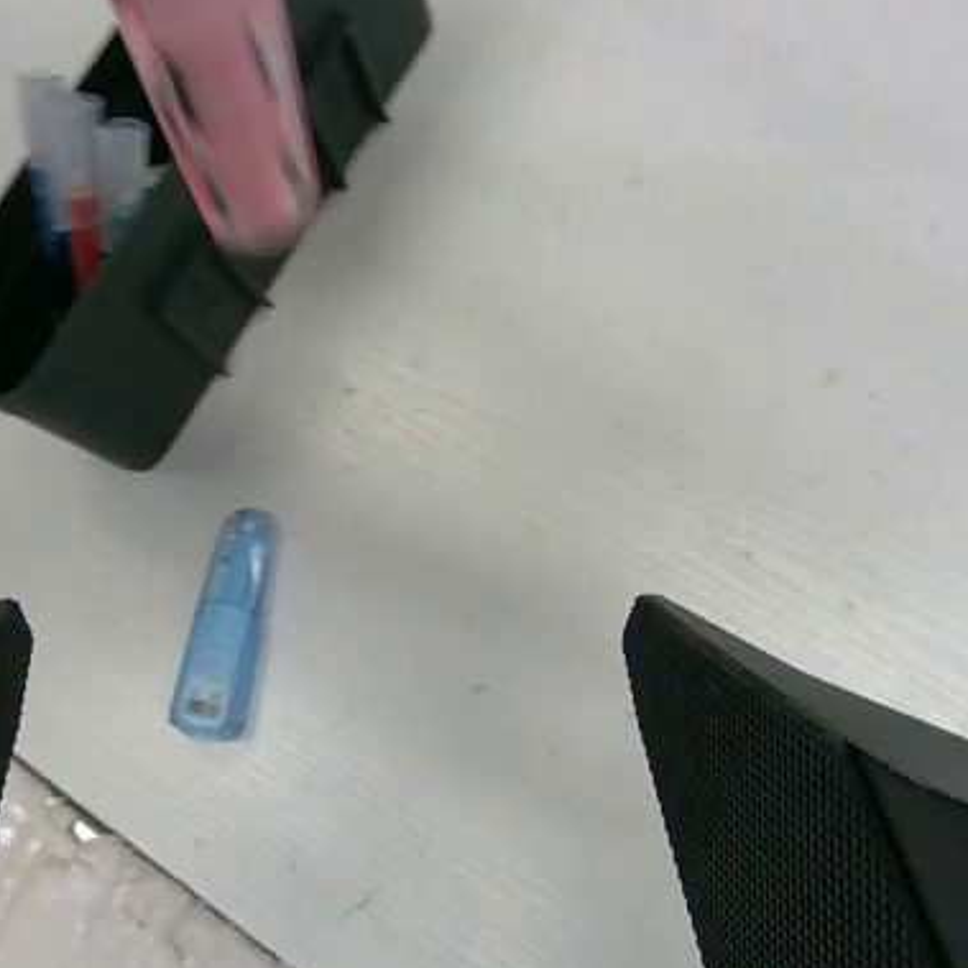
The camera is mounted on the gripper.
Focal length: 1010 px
> Where does the organiser located at (141, 294) sit laterally compared with the fingertips?
6.4 cm left
> Along the approach vector, what's the offset from the TCP to the organiser located at (141, 294)?
18.2 cm
